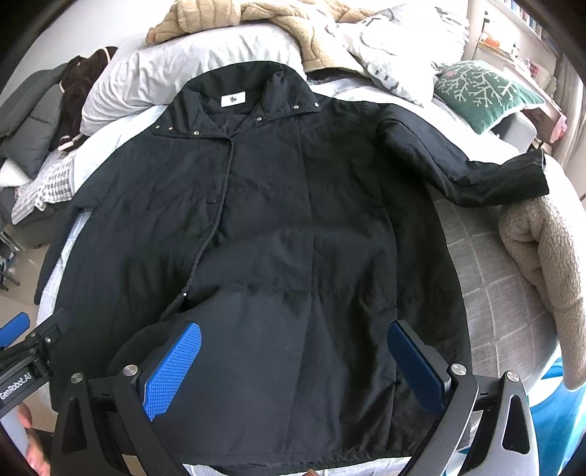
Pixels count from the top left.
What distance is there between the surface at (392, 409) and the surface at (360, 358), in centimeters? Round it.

7 centimeters.

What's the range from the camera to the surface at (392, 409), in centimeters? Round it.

18 centimeters.

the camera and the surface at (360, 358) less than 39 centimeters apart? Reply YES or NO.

YES.

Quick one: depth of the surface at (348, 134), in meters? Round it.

0.40 meters.

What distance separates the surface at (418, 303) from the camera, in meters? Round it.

0.22 meters.

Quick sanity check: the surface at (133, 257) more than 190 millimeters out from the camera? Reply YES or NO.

YES.

